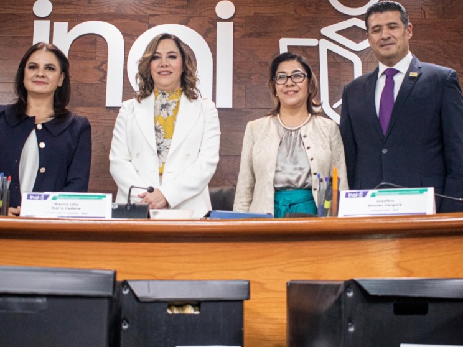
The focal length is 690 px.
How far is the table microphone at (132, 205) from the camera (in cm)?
197.4
